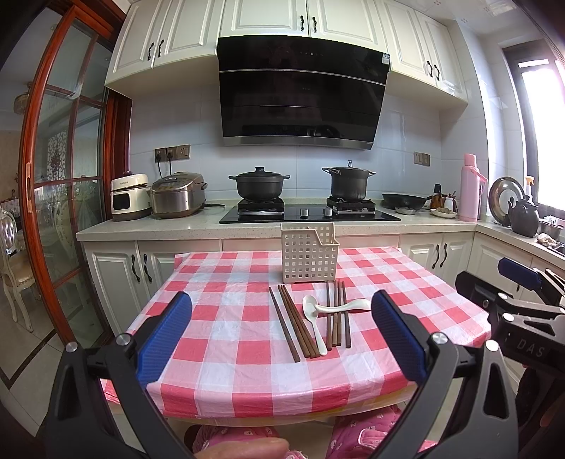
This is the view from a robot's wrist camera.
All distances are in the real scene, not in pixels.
d(the point at 329,276, the point at 210,364)	37.1 centimeters.
the point at 427,83 to the point at 387,386 dist	147.2 centimeters.
depth reading for the point at 387,386	24.9 centimeters.
the point at 329,276 z-depth	55.7 centimeters.
distance camera to the point at 354,357	30.0 centimeters.
